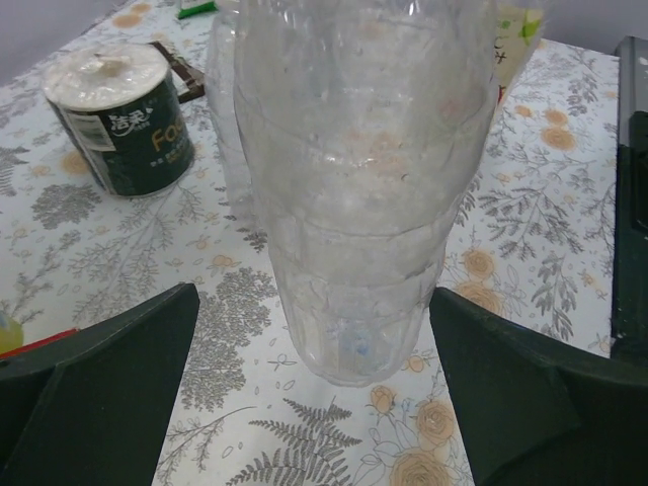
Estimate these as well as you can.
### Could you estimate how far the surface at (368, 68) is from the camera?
7 cm

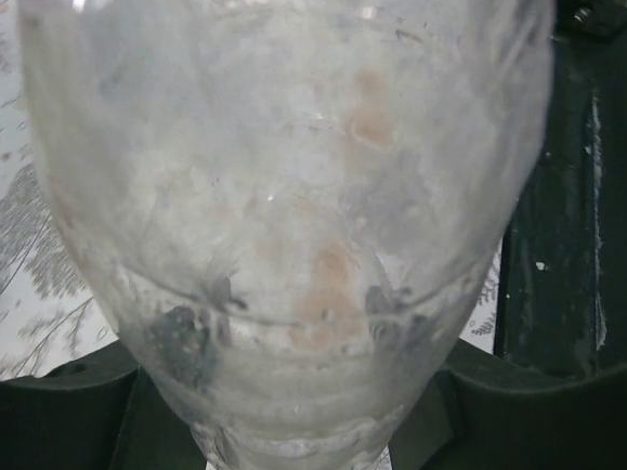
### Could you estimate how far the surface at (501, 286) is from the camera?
29 cm

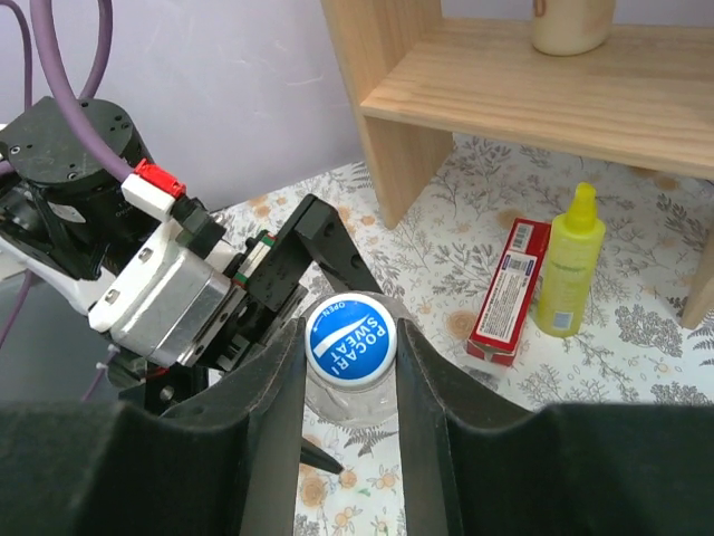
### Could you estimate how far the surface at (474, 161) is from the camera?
70 cm

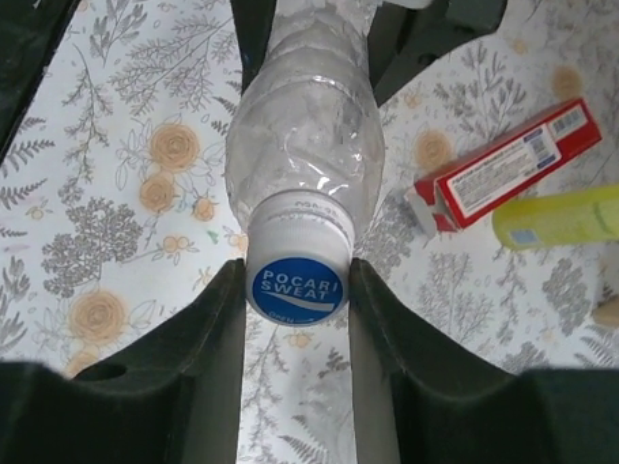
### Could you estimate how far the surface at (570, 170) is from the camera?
55 cm

